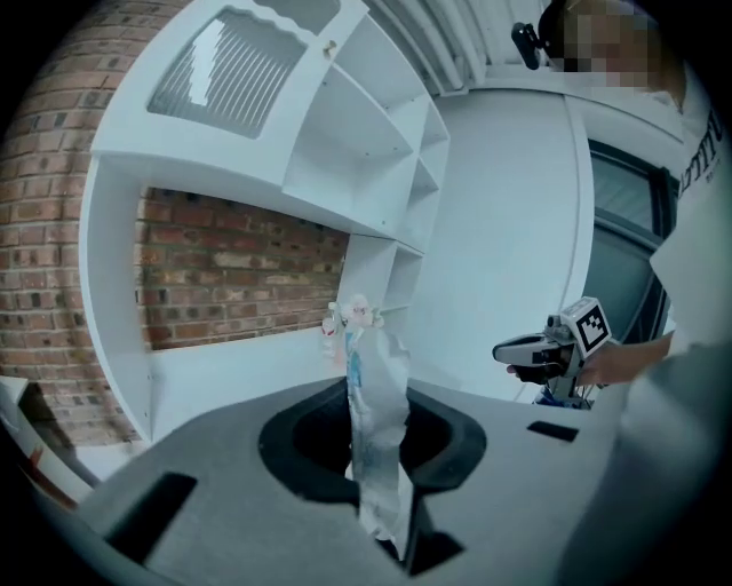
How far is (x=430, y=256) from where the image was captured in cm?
105.6

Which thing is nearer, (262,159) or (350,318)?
(262,159)

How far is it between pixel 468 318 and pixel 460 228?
21.50 inches

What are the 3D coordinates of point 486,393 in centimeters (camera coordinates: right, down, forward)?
(74.9, 61.6, 83.7)

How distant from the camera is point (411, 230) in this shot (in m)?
0.79

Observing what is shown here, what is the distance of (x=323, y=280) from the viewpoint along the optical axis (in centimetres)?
77.8

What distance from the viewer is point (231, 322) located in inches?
20.40

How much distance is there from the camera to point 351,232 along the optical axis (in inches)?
26.74

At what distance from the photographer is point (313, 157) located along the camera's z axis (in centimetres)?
47.1

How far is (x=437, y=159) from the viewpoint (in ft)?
2.29

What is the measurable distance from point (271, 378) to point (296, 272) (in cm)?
39.8

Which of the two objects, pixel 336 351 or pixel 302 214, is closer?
pixel 302 214

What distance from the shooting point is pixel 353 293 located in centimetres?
69.1

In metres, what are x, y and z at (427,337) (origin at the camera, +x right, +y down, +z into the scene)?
(0.414, 0.292, 1.075)

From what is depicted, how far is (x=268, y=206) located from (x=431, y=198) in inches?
27.44

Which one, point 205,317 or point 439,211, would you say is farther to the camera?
point 439,211

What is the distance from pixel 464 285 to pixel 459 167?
0.78 m
